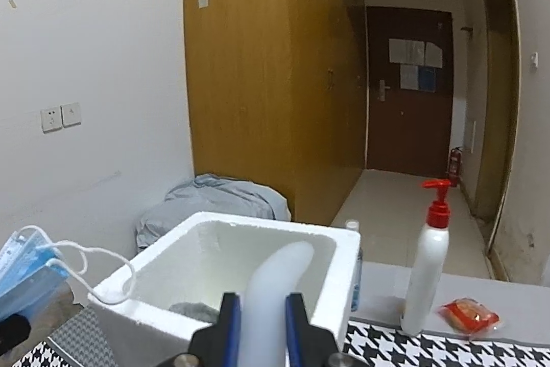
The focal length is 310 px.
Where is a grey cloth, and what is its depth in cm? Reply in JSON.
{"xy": [211, 192], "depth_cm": 155.2}
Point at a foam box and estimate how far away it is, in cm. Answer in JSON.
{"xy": [211, 255], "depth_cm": 33.0}
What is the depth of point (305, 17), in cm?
131.9
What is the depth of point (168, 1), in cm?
123.7
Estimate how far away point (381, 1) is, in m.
2.83
